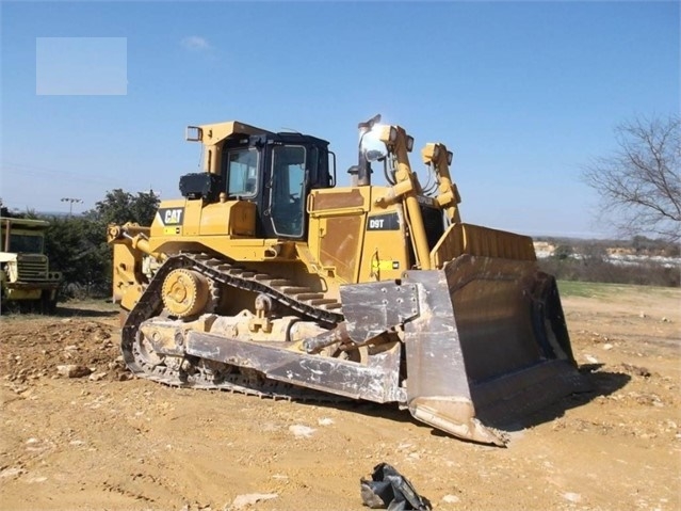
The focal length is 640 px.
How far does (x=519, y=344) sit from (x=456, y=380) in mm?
2328

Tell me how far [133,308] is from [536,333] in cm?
499

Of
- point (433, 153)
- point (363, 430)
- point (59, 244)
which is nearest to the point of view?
point (363, 430)

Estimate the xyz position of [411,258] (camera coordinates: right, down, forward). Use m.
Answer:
(0.70, 0.03, 6.34)

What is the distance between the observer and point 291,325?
6.66 metres

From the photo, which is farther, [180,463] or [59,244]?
[59,244]

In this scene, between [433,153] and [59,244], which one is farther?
[59,244]

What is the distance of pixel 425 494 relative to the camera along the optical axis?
414cm

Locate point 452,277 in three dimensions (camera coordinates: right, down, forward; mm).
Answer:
(966, 193, 5551)

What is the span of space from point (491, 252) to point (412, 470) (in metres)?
2.82

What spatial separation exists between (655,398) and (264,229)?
4.76 m

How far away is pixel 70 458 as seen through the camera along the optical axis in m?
4.79

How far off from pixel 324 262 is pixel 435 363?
2190 mm

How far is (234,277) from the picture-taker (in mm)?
7180

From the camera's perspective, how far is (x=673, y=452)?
204 inches

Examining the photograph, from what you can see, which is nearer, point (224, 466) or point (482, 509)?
point (482, 509)

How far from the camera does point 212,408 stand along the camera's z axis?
20.6 feet

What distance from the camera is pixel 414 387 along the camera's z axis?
534 cm

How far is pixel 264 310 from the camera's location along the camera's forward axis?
688 cm

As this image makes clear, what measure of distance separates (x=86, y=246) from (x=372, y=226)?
689 inches

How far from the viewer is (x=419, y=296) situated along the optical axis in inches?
215

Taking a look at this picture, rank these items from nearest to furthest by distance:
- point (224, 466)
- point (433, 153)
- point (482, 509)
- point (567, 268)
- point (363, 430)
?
1. point (482, 509)
2. point (224, 466)
3. point (363, 430)
4. point (433, 153)
5. point (567, 268)

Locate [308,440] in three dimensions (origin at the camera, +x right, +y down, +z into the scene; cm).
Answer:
(-26, 151, 529)
